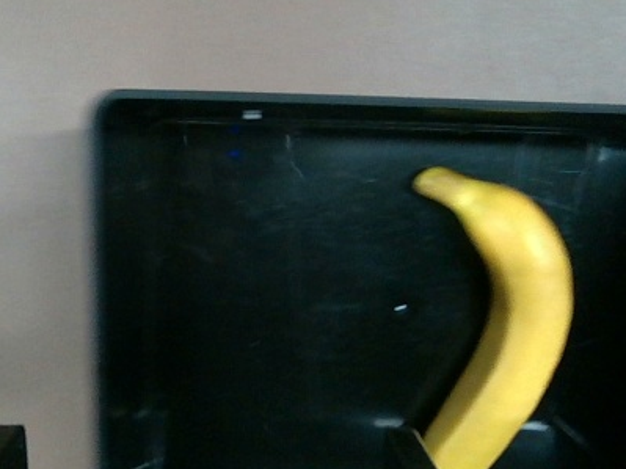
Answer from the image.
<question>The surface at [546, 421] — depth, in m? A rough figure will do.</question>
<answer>0.39</answer>
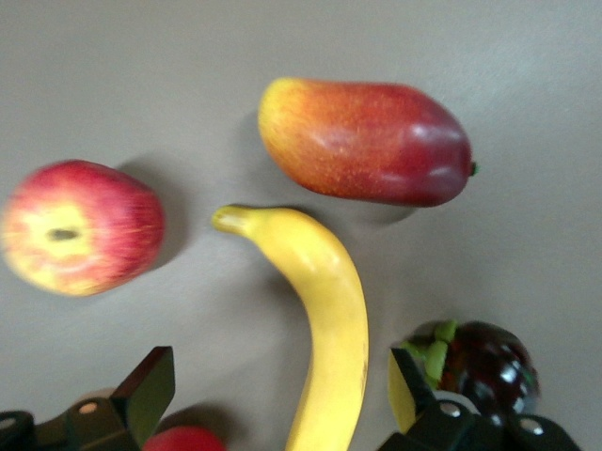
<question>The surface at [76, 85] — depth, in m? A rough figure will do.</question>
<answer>0.23</answer>
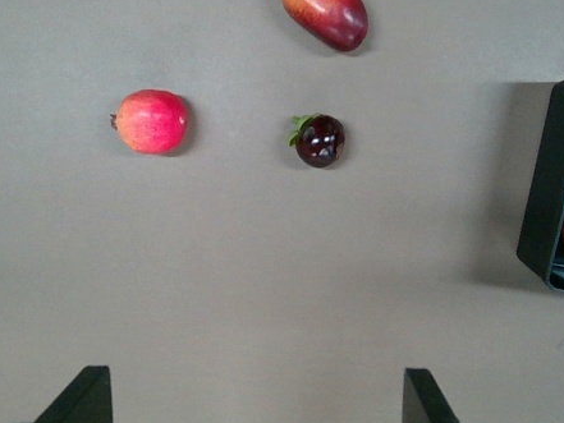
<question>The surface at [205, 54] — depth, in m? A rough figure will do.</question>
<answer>0.60</answer>
